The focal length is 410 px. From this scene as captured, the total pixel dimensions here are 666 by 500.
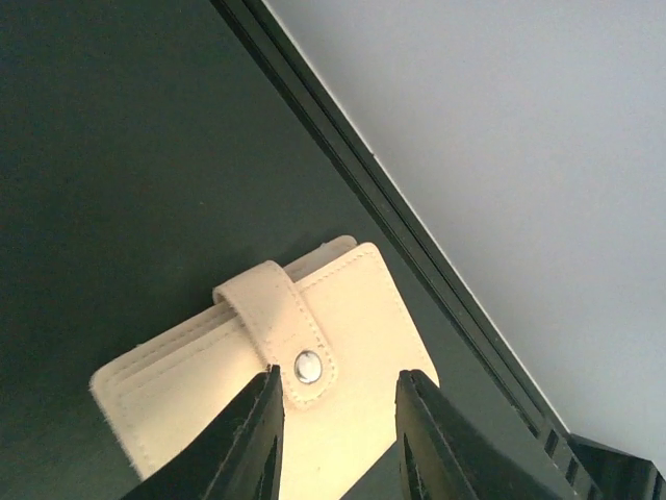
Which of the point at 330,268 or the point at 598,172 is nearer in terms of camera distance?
the point at 330,268

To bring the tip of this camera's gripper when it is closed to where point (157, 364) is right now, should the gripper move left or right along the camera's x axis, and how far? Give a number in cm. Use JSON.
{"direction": "left", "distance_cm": 5.1}

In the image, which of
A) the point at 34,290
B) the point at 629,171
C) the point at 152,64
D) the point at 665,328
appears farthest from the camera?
the point at 665,328

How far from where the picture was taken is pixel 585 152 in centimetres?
17.5

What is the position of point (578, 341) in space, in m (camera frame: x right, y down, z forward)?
(0.154, 0.055, 0.249)

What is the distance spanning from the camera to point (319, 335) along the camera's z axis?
14.0cm

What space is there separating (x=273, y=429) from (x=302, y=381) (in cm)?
4.6

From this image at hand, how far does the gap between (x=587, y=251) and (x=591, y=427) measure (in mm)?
170

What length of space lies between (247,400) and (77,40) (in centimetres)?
12.6

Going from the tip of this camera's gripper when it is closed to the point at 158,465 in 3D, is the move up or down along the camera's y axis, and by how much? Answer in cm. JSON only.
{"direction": "down", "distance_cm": 2.5}

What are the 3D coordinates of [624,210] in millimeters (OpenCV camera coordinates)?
(133, -18, 181)

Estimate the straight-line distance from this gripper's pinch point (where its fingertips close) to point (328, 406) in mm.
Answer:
49

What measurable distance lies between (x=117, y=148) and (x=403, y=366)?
0.13 m

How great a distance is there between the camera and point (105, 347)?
0.12 meters

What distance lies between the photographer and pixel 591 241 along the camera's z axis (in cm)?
20.0

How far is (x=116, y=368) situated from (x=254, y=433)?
0.226ft

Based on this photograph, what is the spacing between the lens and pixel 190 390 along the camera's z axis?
118 mm

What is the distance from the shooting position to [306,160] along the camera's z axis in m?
0.17

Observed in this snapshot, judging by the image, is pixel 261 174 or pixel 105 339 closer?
pixel 105 339

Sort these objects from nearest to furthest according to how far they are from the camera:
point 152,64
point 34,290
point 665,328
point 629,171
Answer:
point 34,290, point 152,64, point 629,171, point 665,328

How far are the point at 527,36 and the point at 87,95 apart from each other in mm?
161

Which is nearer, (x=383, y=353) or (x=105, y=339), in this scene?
(x=105, y=339)

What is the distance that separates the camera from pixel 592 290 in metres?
0.22

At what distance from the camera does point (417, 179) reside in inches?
9.34

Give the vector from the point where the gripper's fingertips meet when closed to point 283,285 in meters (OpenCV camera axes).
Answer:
(-0.018, -0.022, 0.043)

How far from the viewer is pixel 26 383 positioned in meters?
0.11

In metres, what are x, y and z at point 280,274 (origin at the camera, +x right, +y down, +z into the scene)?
(-0.017, 0.008, 0.140)
